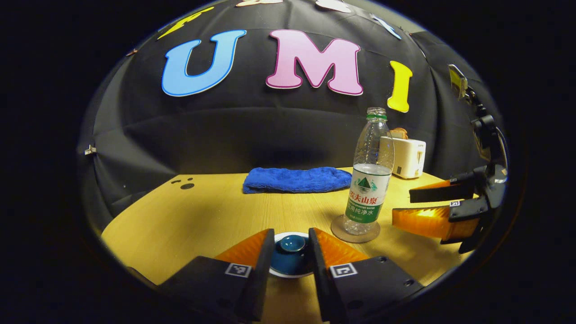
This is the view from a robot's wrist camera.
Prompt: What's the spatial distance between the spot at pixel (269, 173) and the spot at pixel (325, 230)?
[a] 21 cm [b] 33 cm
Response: b

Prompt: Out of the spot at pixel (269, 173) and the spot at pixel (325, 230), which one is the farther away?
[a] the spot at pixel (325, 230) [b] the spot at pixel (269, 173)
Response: b

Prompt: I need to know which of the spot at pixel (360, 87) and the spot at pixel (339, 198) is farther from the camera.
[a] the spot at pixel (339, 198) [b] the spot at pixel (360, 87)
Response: b

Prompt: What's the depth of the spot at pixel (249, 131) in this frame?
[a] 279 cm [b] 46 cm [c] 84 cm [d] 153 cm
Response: b

